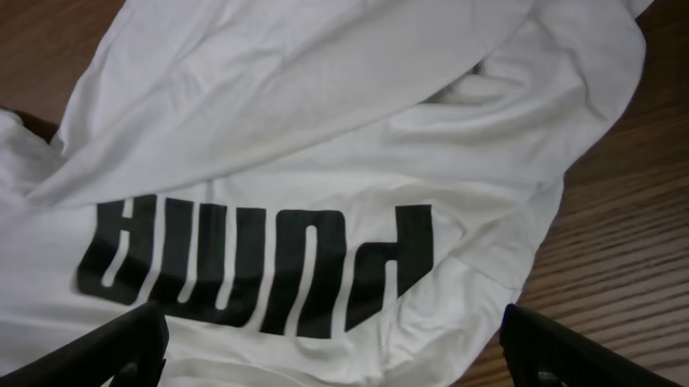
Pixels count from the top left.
(1) I'm wondering how far the surface at <572, 251> is from the surface at <401, 97>. Use centimeters. Roughly is fine.
Solution: About 14 centimeters.
(2) Could you estimate how far the surface at <135, 232> is from the camera in centimeters? Roughly is fine.
Solution: About 26 centimeters.
(3) I need the actual distance from the surface at <631, 252> to the surface at <170, 28>, not the on-screen one. Use centimeters. Roughly is fine.
Solution: About 33 centimeters.
(4) Tell me the distance from the viewpoint to the surface at <401, 97>. Use centimeters. Roughly is fine.
Solution: About 22 centimeters.
(5) Give me the range from the camera to the surface at <170, 28>. Use centimeters. Roughly is fine.
Solution: About 24 centimeters.
(6) Estimate the real-world distance between the surface at <135, 232> and the surface at <238, 281>. Use centimeters. Roughly is fine.
Solution: About 9 centimeters.
(7) Which sits further from the lens, the surface at <631, 252> or the surface at <213, 22>?
Solution: The surface at <213, 22>.
(8) Estimate depth: the surface at <572, 251>. Use centimeters. Roughly is fine.
Solution: About 21 centimeters.
